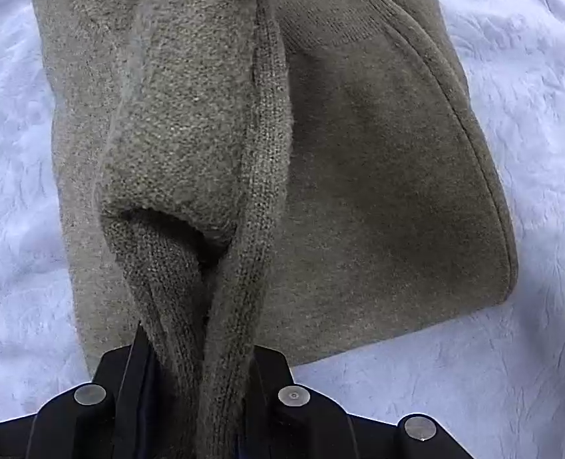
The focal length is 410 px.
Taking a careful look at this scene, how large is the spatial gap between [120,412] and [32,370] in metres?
0.178

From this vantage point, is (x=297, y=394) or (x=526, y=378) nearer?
(x=297, y=394)

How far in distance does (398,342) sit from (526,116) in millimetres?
184

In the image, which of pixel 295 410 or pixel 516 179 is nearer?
pixel 295 410

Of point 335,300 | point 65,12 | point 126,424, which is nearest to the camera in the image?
point 126,424

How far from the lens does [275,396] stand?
0.269ft

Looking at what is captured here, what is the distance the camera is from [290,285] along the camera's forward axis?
0.189m

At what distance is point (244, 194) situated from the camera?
0.270 feet

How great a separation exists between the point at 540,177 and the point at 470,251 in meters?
0.115

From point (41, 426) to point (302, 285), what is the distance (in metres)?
0.140

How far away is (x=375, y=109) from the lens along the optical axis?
7.25 inches

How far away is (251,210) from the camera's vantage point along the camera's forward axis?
0.083 m

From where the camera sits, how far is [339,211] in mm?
197

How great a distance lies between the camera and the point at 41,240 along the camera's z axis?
0.206 metres

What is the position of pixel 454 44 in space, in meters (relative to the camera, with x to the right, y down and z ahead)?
(0.128, -0.125, 0.251)

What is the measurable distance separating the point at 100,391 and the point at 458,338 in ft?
0.695

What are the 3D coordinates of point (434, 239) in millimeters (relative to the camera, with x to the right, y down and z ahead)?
(76, 6, 193)

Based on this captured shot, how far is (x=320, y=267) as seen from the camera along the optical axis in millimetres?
192

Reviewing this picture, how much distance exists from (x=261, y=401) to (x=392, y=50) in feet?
0.539

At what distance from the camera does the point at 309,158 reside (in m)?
0.197

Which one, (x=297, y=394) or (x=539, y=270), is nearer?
(x=297, y=394)

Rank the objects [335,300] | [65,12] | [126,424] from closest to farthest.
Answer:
[126,424] < [65,12] < [335,300]

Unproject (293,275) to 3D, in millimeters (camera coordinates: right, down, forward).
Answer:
(6, 21, 189)
